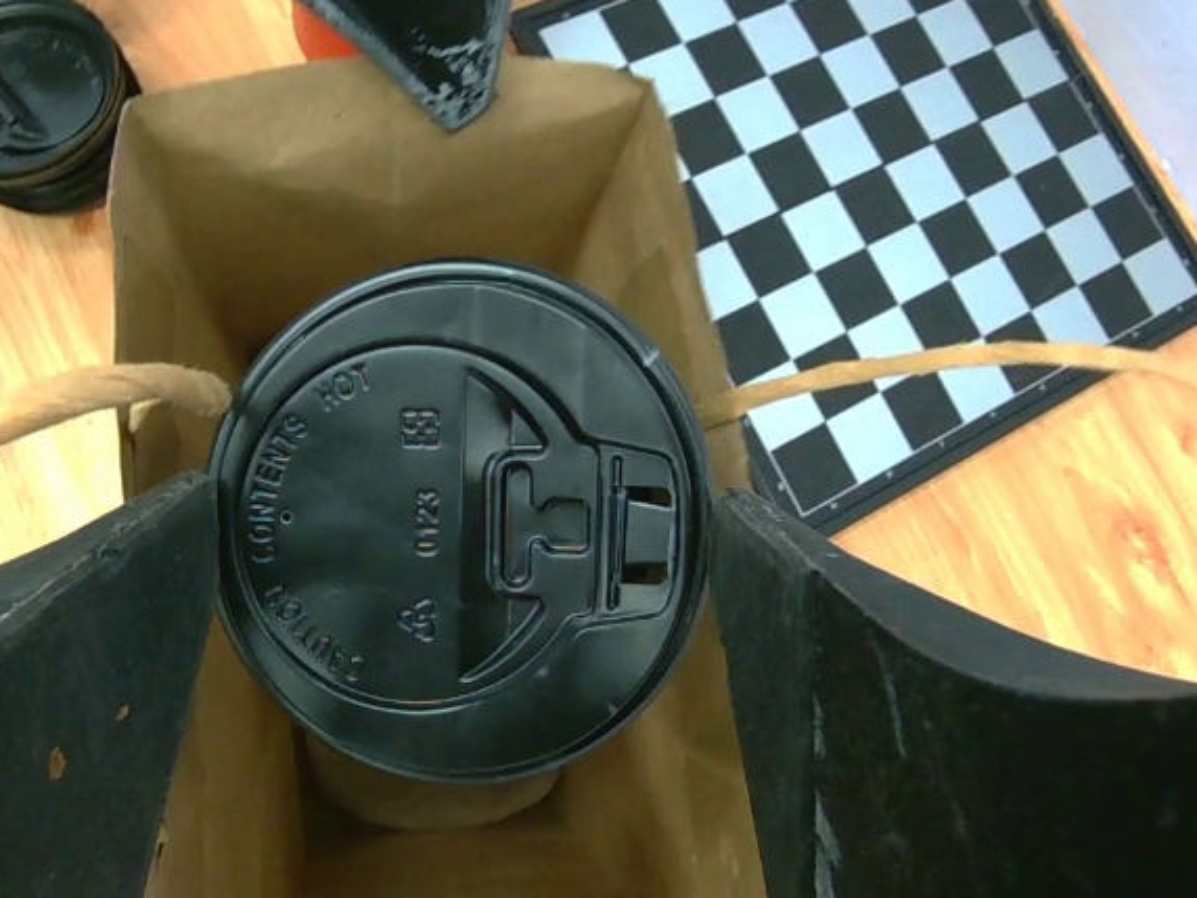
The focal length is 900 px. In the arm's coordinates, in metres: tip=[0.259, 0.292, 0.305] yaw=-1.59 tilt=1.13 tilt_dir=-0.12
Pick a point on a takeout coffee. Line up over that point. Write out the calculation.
Takeout coffee: pixel (461, 446)
Spot straight below the gripper: (463, 499)
Gap right in the picture ≈ -0.001 m
Gap up in the picture ≈ 0.007 m
Picture right, in the arm's axes = (cos(yaw), sin(yaw)) = (cos(-1.59), sin(-1.59)) = (-0.019, -1.000)
Picture up, in the arm's axes = (-sin(yaw), cos(yaw)) = (1.000, -0.019)
Move = gap right × picture right + gap up × picture up = -0.001 × (-0.019, -1.000) + 0.007 × (1.000, -0.019) = (0.007, 0.001) m
New position = tip + move = (0.259, 0.292) + (0.007, 0.001) = (0.266, 0.293) m
Length of the move = √(0.007² + 0.001²) = 0.007 m
Lined up before moving (within 0.02 m)? 0.007 < 0.02, so yes
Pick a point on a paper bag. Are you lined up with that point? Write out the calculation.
Paper bag: pixel (296, 185)
Spot straight below the gripper: (463, 499)
Gap right in the picture ≈ -0.033 m
Gap up in the picture ≈ 0.078 m
Picture right, in the arm's axes = (cos(yaw), sin(yaw)) = (cos(-1.59), sin(-1.59)) = (-0.019, -1.000)
Picture up, in the arm's axes = (-sin(yaw), cos(yaw)) = (1.000, -0.019)
Move = gap right × picture right + gap up × picture up = -0.033 × (-0.019, -1.000) + 0.078 × (1.000, -0.019) = (0.079, 0.032) m
New position = tip + move = (0.259, 0.292) + (0.079, 0.032) = (0.338, 0.324) m
Length of the move = √(0.079² + 0.032²) = 0.085 m
Lined up (within 0.02 m)? 0.085 ≥ 0.02, so no
